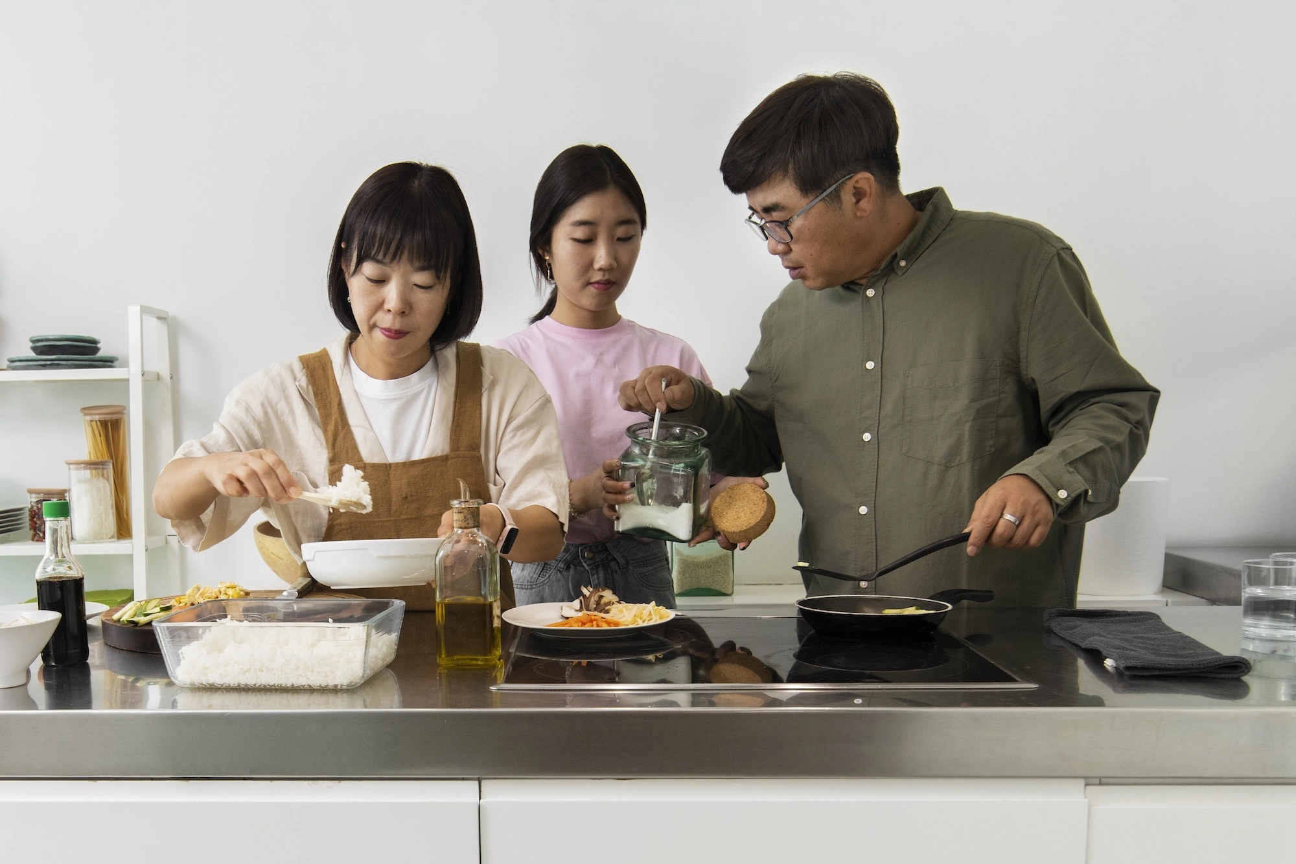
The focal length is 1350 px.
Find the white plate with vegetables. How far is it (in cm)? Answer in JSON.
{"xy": [588, 616], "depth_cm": 164.1}
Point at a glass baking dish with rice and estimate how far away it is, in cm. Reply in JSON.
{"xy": [280, 642], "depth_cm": 142.6}
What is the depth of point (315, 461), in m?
1.850
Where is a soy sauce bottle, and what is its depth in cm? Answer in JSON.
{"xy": [62, 591], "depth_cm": 154.9}
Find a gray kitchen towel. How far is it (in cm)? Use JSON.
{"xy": [1140, 642], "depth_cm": 154.7}
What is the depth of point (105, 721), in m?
1.364
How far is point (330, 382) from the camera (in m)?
1.871
